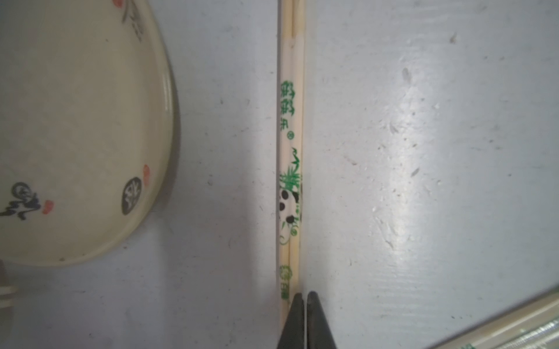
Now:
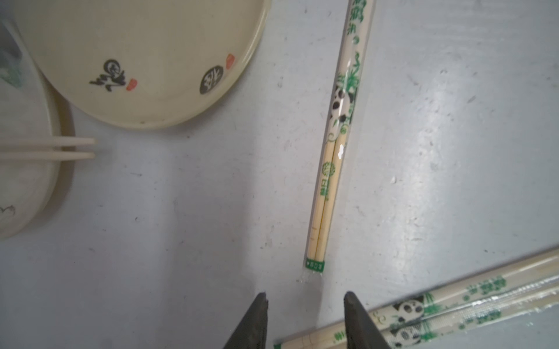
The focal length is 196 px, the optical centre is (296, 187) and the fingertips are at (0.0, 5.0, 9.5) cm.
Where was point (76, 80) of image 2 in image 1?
out of view
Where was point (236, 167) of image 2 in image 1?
[183, 271]
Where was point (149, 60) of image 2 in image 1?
[61, 176]
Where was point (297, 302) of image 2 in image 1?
out of view
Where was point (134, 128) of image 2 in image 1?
[54, 265]
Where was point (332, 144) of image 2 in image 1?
[285, 247]
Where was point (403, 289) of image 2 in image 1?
out of view
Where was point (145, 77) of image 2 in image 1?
[60, 198]
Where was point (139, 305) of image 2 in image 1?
out of view
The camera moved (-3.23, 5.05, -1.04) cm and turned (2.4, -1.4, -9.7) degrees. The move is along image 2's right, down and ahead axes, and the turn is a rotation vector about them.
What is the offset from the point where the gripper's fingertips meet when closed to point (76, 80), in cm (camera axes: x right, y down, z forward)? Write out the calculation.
In image 1: out of view, so can't triangulate
Depth by eye ≈ 11.7 cm
Right of the camera ≈ -13.2 cm
Down from the camera ≈ -6.0 cm
From the fingertips = (right, down, depth) - fingertips = (-13.2, -6.0, 11.7) - (0.0, 5.0, 9.5) = (-13.2, -11.0, 2.2) cm
Between the fingers? no
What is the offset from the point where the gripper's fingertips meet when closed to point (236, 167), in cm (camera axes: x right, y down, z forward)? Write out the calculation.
In image 1: (183, 271)
Lens distortion: small
With the camera's turn undone = (183, 271) rotated by (-2.4, 1.4, 9.7) degrees = (174, 259)
Disparity in y = 259 - 167 = 92 px
Pixels from centre = 259 - 187 = 72 px
Depth = (focal length × move down - pixels from centre × move ahead) / disparity = (196 × 5.05 - 72 × (-1.04)) / 92 = (989.8 - (-74.88)) / 92 = 1064.68 / 92 = 11.6 cm
Right of the camera = (x - centre x) × depth / focal length = (236 - 296) × 11.6 / 196 = -3.6 cm
Down from the camera = (y - centre y) × depth / focal length = (167 - 187) × 11.6 / 196 = -1.2 cm
From the fingertips = (right, down, depth) - fingertips = (-3.6, -1.2, 11.6) - (0.0, 5.0, 9.5) = (-3.6, -6.2, 2.1) cm
Between the fingers? no
